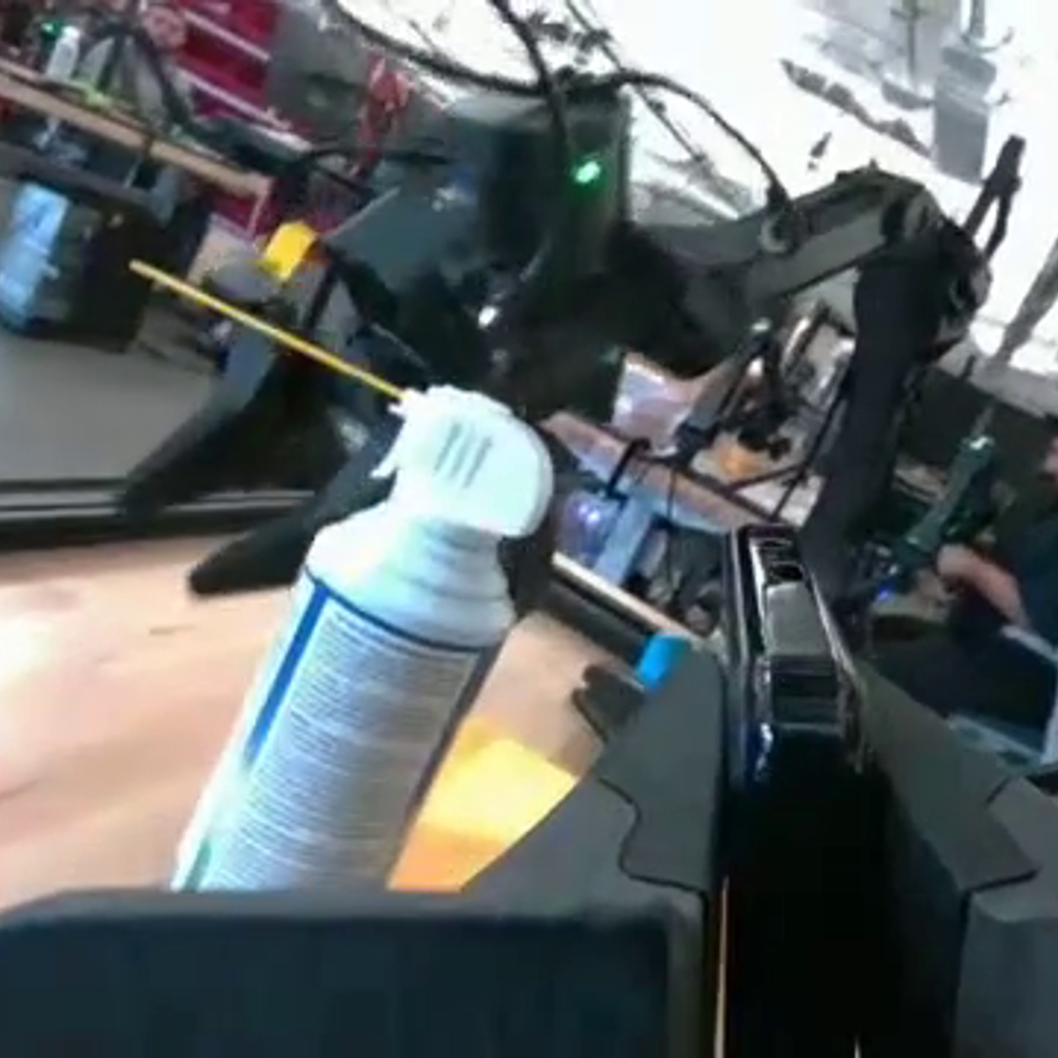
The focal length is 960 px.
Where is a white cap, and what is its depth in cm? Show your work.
Position in the image: (468, 468)
Endpoints: (394, 441), (551, 480)
Apparent size = √((551 − 394)² + (480 − 441)²) = 162 px
Physical size ≈ 4.9 cm
Depth = focal length × physical size ÷ apparent size = 960 × 4.9 ÷ 162 = 29.0 cm
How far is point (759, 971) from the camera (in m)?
0.08
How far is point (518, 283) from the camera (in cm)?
35.8
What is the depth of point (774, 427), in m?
2.78
